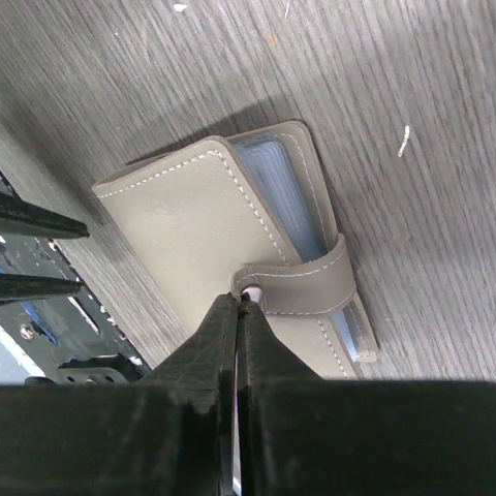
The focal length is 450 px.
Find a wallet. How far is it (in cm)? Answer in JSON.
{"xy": [220, 211], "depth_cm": 13.4}
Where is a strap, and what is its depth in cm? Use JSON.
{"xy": [308, 288], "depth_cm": 13.6}
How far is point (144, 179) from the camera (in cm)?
13.7
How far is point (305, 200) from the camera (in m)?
0.144
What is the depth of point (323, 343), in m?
0.149
